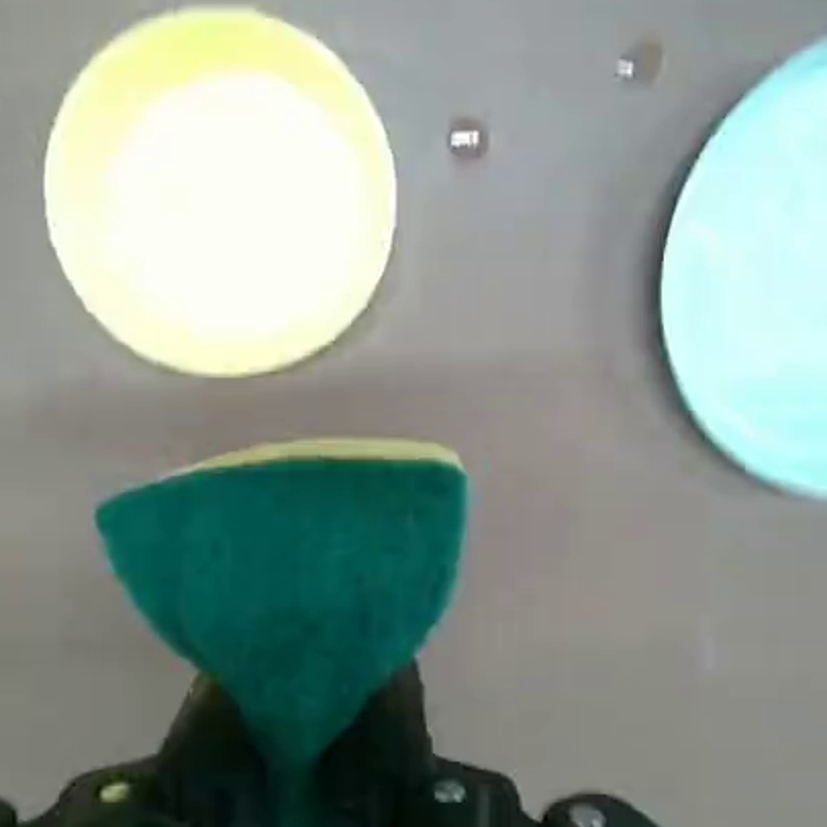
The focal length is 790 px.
Is it the small yellow dish at (219, 162) or the green sponge at (293, 564) that's closer to the camera?
(1) the small yellow dish
(2) the green sponge
2
What gripper opening do I need for the small yellow dish at (219, 162)?
(1) 756 millimetres
(2) 410 millimetres
(3) 222 millimetres
(4) 120 millimetres
4
need distance the small yellow dish at (219, 162) to the green sponge at (293, 564)
(1) 363 millimetres
(2) 220 millimetres
2
